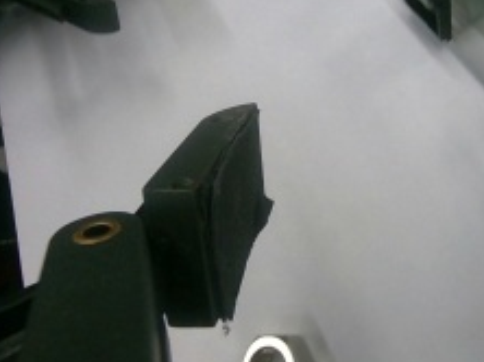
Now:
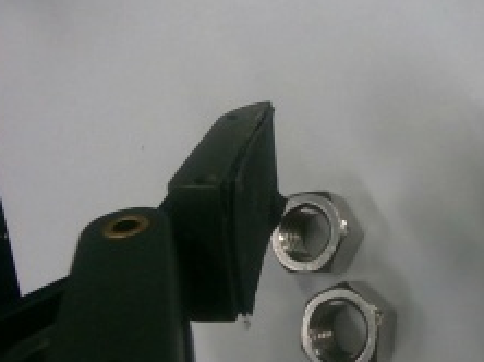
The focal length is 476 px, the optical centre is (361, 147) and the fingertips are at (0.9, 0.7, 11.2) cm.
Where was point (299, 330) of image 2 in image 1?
out of view
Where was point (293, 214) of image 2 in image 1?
[258, 352]
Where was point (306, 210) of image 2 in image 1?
[268, 350]
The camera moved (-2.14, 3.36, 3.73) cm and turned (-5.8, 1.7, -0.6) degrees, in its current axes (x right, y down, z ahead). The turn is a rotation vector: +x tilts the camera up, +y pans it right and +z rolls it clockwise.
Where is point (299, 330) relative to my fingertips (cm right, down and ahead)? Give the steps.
In image 1: out of view, so can't triangulate
Estimated depth ≈ 12.5 cm
Right of the camera = (x - centre x) · depth / focal length = (299 - 361) · 12.5 / 476 = -1.6 cm
Down from the camera = (y - centre y) · depth / focal length = (330 - 147) · 12.5 / 476 = 4.8 cm
From the fingertips = (right, down, depth) - fingertips = (-1.6, 4.8, 12.5) - (0.9, 0.7, 11.2) = (-2.5, 4.1, 1.3) cm
Would closing now pinch that exact spot? no
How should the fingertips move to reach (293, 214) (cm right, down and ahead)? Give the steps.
In image 1: (258, 352)
Lens distortion: small
Without the rotation = (258, 352) rotated by (5.8, -1.7, 0.6) degrees = (245, 297)
Parallax in y = 297 - 214 = 83 px
Pixels from centre = 297 - 147 = 150 px
Depth = (focal length · move down - pixels from centre · move ahead) / parallax = (476 · 3.36 - 150 · 3.73) / 83 = (1599.36 - 559.5) / 83 = 1039.86 / 83 = 12.5 cm
Right of the camera = (x - centre x) · depth / focal length = (293 - 361) · 12.5 / 476 = -1.8 cm
Down from the camera = (y - centre y) · depth / focal length = (214 - 147) · 12.5 / 476 = 1.8 cm
From the fingertips = (right, down, depth) - fingertips = (-1.8, 1.8, 12.5) - (0.9, 0.7, 11.2) = (-2.7, 1.1, 1.3) cm
Would closing now pinch that exact spot? maybe
